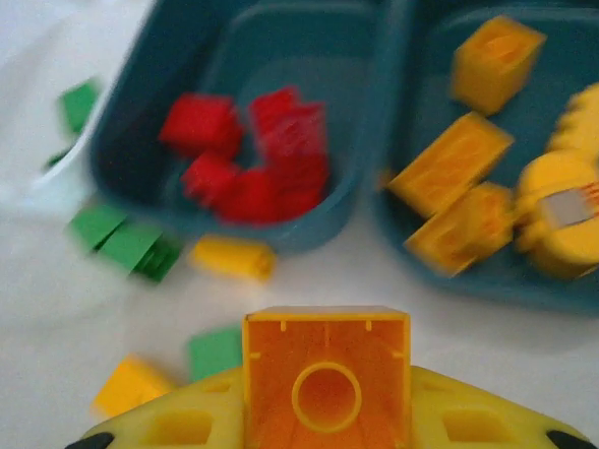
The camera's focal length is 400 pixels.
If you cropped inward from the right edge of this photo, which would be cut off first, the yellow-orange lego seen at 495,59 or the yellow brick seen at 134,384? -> the yellow-orange lego
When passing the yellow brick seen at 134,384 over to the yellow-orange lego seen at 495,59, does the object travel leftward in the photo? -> no
